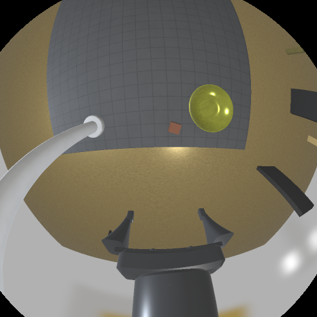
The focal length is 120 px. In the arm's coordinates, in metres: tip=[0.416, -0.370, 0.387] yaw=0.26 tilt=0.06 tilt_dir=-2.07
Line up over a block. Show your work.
Block: pixel (174, 127)
Going straight down, the gripper lands at: (162, 140)
Error right in the picture ≈ 0.041 m
Error up in the picture ≈ 0.056 m
Picture right, in the arm's axes = (cos(yaw), sin(yaw)) = (cos(0.26), sin(0.26)) = (0.966, 0.257)
Picture up, in the arm's axes = (-sin(yaw), cos(yaw)) = (-0.257, 0.966)
Move = error right × picture right + error up × picture up = 0.041 × (0.966, 0.257) + 0.056 × (-0.257, 0.966) = (0.025, 0.065) m
Goal = tip + move = (0.416, -0.370) + (0.025, 0.065) = (0.441, -0.305) m
Distance to move = √(0.025² + 0.065²) = 0.070 m
Already lined up (within 0.02 m)? 0.070 ≥ 0.02, so no
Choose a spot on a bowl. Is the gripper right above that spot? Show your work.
Bowl: pixel (211, 108)
Going straight down, the gripper lands at: (162, 140)
Error right in the picture ≈ 0.178 m
Error up in the picture ≈ 0.134 m
Picture right, in the arm's axes = (cos(yaw), sin(yaw)) = (cos(0.26), sin(0.26)) = (0.966, 0.257)
Picture up, in the arm's axes = (-sin(yaw), cos(yaw)) = (-0.257, 0.966)
Move = error right × picture right + error up × picture up = 0.178 × (0.966, 0.257) + 0.134 × (-0.257, 0.966) = (0.138, 0.175) m
Goal = tip + move = (0.416, -0.370) + (0.138, 0.175) = (0.554, -0.195) m
Distance to move = √(0.138² + 0.175²) = 0.223 m
Lined up (within 0.02 m)? 0.223 ≥ 0.02, so no
